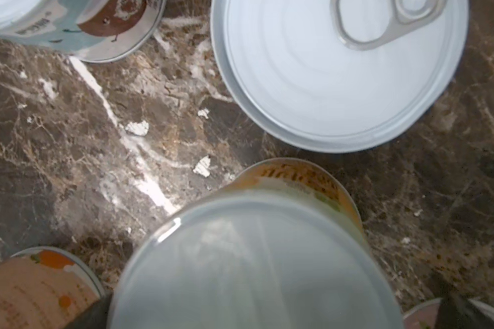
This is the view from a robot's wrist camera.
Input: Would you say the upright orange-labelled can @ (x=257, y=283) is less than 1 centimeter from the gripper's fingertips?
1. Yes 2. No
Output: 2.
